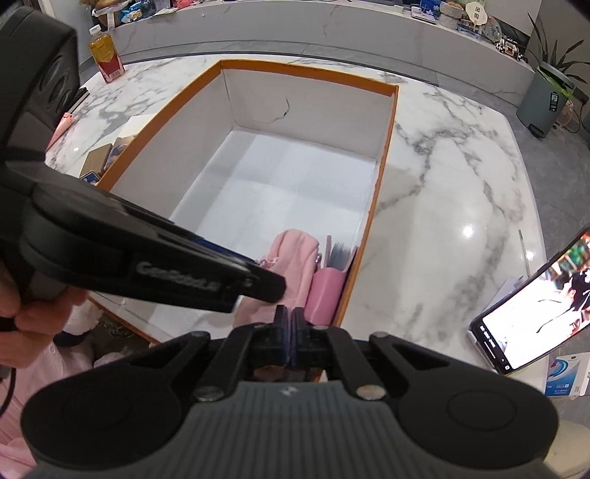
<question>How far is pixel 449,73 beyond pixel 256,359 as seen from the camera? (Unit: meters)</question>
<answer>From the viewpoint, pixel 449,73 is farther than pixel 256,359 by approximately 1.146 m.</answer>
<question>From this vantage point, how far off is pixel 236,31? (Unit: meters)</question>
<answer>Along the camera's viewing axis, pixel 236,31 is 1.439 m out.</answer>
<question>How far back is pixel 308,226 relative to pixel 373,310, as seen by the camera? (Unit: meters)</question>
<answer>How much farther pixel 308,226 is than pixel 373,310 from the camera: 0.042 m.</answer>
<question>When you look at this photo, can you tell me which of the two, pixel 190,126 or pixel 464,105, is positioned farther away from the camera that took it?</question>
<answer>Comparing pixel 464,105 and pixel 190,126, the more distant object is pixel 464,105.</answer>
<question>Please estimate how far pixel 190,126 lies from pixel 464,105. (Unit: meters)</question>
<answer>In the real scene, pixel 190,126 and pixel 464,105 are separated by 0.520 m, point to point.</answer>
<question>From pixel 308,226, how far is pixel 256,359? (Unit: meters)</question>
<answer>Pixel 256,359 lies at a distance from pixel 308,226 of about 0.225 m.</answer>
